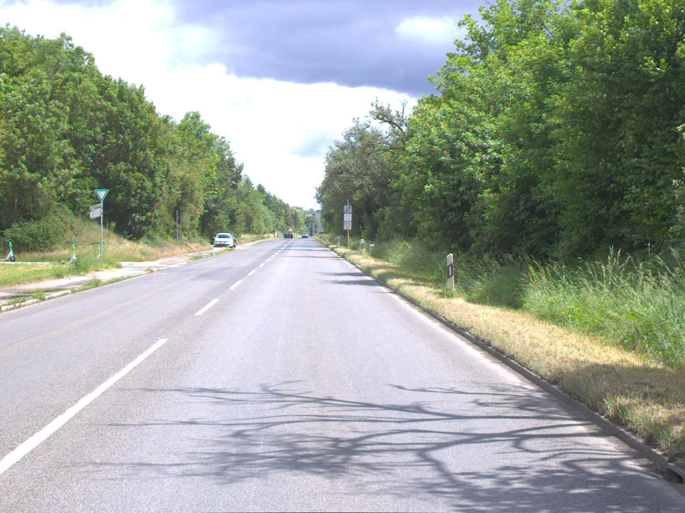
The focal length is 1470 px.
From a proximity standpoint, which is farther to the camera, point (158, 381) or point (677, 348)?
point (677, 348)

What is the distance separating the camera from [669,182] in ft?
97.3

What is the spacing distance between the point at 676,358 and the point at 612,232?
1742 centimetres

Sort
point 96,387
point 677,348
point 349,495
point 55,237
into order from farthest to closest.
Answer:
point 55,237 > point 677,348 > point 96,387 > point 349,495

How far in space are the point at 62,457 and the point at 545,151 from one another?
27.3m

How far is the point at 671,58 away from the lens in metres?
28.2

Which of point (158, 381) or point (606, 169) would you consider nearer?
point (158, 381)

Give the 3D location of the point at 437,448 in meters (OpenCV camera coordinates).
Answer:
(0.67, 1.36, 10.45)

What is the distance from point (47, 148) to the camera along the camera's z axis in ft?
261

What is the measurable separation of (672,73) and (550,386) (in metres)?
14.5

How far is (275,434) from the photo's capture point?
11.1 m

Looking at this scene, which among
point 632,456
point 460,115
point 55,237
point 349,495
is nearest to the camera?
point 349,495

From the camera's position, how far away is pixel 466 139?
42413 mm

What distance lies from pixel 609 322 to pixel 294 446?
11867 mm

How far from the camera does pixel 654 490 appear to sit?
8.86 meters

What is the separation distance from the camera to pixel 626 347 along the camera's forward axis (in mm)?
18900

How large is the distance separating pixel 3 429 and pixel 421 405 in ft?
12.3

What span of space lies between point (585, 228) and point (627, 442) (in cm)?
2471

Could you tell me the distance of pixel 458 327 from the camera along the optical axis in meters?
24.0

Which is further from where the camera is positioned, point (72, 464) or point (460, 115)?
point (460, 115)

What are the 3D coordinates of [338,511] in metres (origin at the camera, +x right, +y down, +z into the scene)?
(-0.02, 1.38, 8.02)

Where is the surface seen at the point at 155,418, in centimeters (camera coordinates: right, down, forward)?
(-152, 131, 1189)

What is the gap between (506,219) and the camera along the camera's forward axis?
1567 inches
